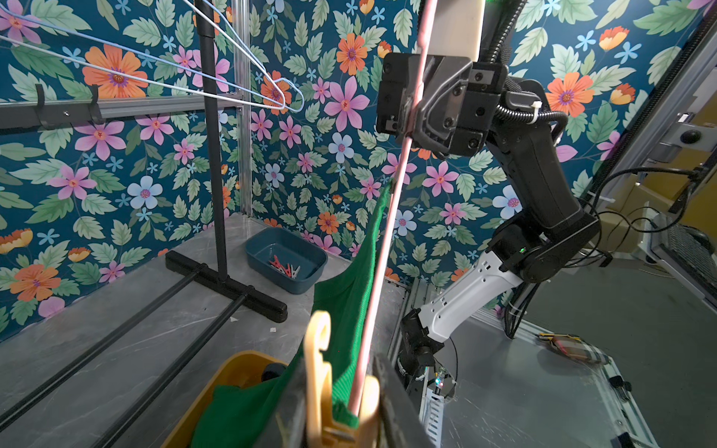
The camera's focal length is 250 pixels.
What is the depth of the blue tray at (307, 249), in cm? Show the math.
Actual size ≈ 17.5 cm
Opposite edges: (269, 280), (298, 235)
Size in the image = √((298 − 269)² + (280 − 235)²) = 54 px
Depth = focal length × actual size ÷ size in the image = 250 × 17.5 ÷ 54 = 81.0 cm
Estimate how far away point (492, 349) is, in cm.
70.0
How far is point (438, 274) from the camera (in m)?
0.85
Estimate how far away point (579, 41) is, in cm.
47.9
